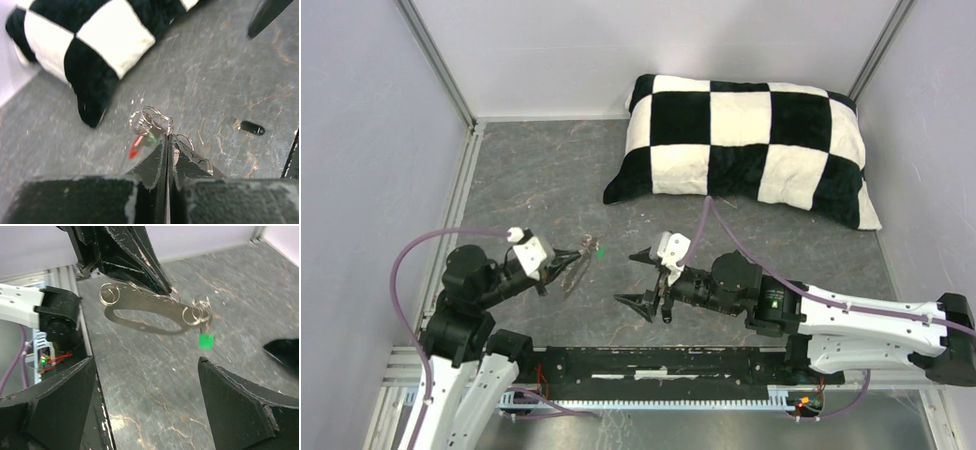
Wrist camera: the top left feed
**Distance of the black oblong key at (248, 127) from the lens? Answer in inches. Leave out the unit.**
15.2

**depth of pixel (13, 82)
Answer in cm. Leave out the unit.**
64.1

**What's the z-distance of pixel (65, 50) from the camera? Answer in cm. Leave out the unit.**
44.5

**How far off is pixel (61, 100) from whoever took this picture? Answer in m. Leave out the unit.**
0.564

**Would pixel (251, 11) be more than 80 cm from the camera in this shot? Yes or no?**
no

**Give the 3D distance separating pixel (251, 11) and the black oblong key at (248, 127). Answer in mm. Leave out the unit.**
387

